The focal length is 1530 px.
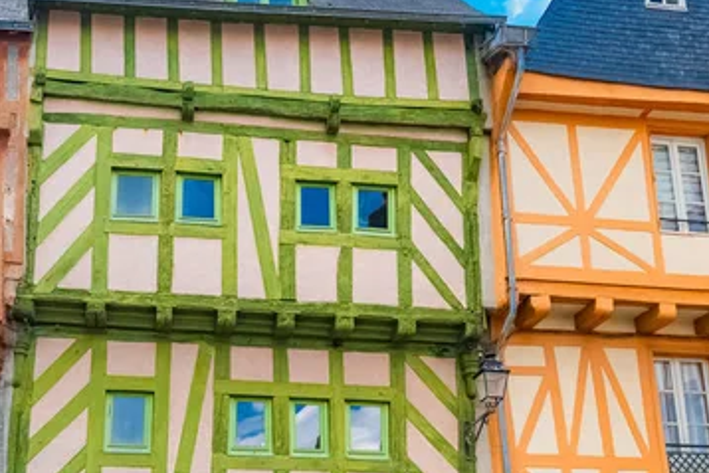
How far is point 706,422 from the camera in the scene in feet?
48.6

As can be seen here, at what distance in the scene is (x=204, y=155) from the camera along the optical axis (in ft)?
46.2

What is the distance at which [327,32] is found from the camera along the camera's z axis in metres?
14.7

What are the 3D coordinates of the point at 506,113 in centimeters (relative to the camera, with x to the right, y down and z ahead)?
(144, -117, 1456)

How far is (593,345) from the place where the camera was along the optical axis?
1463cm

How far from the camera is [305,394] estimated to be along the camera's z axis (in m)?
13.7

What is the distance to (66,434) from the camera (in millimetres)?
13123

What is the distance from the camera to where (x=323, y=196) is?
14329mm

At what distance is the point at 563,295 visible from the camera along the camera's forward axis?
1414cm

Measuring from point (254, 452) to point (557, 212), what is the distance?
367 cm

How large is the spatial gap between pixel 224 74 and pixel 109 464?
3.79m

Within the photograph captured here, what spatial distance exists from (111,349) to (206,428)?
1.09 m

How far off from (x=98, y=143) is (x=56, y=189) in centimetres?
60

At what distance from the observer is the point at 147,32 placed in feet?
47.0

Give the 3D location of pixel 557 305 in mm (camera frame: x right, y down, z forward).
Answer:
(1881, 641, 14304)

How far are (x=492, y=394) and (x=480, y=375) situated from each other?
327 mm

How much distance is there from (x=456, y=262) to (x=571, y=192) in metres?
1.32

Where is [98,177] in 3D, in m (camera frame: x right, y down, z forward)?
(-2.32, -0.54, 13.79)
